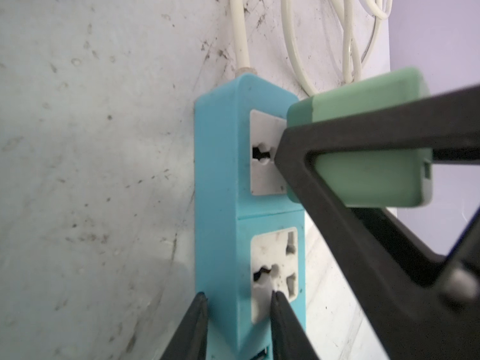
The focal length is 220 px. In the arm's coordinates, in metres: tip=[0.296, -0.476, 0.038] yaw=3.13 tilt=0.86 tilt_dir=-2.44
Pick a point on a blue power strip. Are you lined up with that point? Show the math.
Blue power strip: pixel (218, 199)
Going straight down, the gripper lands at: (239, 307)
Error right in the image ~ -0.009 m
Error up in the image ~ 0.044 m
Image right, in the arm's axes = (cos(yaw), sin(yaw)) = (cos(3.13), sin(3.13)) = (-1.000, 0.012)
Image up, in the arm's axes = (-sin(yaw), cos(yaw)) = (-0.012, -1.000)
Move = error right * image right + error up * image up = -0.009 * (-1.000, 0.012) + 0.044 * (-0.012, -1.000) = (0.008, -0.044) m
Target = tip + move = (0.296, -0.476) + (0.008, -0.044) = (0.304, -0.520) m
Distance to move = sqrt(0.008**2 + (-0.044)**2) = 0.045 m
Lined up (within 0.02 m)? 0.045 >= 0.02, so no
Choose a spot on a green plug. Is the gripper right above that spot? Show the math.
Green plug: pixel (368, 179)
Going straight down, the gripper lands at: (239, 307)
Error right in the image ~ 0.009 m
Error up in the image ~ 0.050 m
Image right, in the arm's axes = (cos(yaw), sin(yaw)) = (cos(3.13), sin(3.13)) = (-1.000, 0.012)
Image up, in the arm's axes = (-sin(yaw), cos(yaw)) = (-0.012, -1.000)
Move = error right * image right + error up * image up = 0.009 * (-1.000, 0.012) + 0.050 * (-0.012, -1.000) = (-0.010, -0.050) m
Target = tip + move = (0.296, -0.476) + (-0.010, -0.050) = (0.286, -0.526) m
Distance to move = sqrt((-0.010)**2 + (-0.050)**2) = 0.051 m
Lined up (within 0.02 m)? 0.051 >= 0.02, so no
